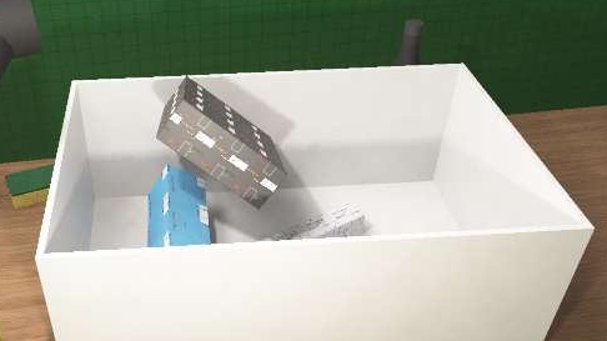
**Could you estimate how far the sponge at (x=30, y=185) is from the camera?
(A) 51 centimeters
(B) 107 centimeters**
B

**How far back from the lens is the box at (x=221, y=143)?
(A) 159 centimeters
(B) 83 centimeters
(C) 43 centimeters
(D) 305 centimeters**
B

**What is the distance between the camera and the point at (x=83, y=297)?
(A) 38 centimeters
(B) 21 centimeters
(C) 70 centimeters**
C

